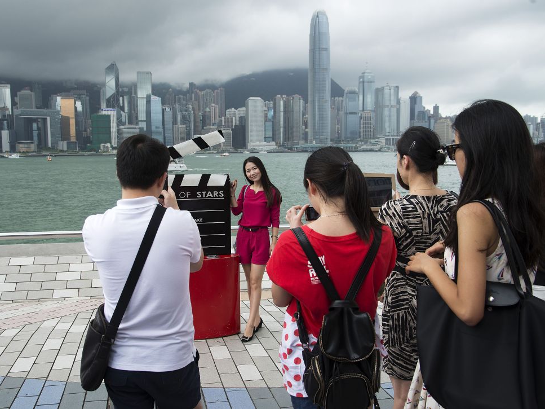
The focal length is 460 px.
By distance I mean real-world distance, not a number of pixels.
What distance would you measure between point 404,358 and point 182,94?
263 ft

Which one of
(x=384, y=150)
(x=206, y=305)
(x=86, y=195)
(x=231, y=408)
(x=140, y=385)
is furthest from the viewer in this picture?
(x=86, y=195)

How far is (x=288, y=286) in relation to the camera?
1574mm

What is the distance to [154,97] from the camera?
224ft

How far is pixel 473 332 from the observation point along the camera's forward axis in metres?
1.37

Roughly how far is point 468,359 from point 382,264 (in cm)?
44

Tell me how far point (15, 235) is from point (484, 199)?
244 inches

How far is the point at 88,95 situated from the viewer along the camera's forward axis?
78919mm

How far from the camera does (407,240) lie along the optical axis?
228 cm

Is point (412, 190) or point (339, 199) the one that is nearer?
point (339, 199)

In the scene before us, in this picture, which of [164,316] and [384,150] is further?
[384,150]

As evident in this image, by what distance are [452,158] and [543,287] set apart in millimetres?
1263

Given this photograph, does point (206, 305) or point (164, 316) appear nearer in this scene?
point (164, 316)

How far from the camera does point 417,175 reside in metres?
2.35

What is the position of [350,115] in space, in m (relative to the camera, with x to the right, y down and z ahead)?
(10.08, -11.47, 59.14)

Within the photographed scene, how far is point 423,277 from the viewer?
2297 millimetres

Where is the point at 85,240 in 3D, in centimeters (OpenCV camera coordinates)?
(-69, 13, 168)

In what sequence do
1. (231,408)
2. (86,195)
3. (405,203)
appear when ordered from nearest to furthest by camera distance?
(405,203) → (231,408) → (86,195)

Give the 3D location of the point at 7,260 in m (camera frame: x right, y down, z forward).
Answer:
(-3.40, 0.72, 5.85)

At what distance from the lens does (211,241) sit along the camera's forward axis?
4.29 metres

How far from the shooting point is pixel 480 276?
1.36m

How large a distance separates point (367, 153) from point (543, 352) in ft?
186

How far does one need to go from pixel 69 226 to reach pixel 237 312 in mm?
33903
